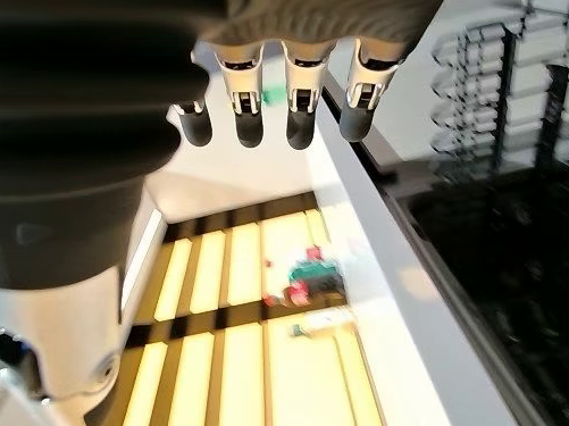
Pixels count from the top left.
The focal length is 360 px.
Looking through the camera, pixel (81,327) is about 62 millimetres away.
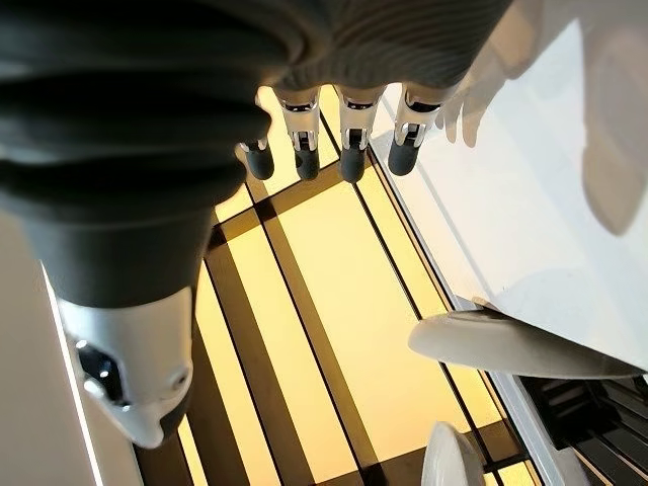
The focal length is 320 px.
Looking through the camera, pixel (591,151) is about 101 millimetres away.
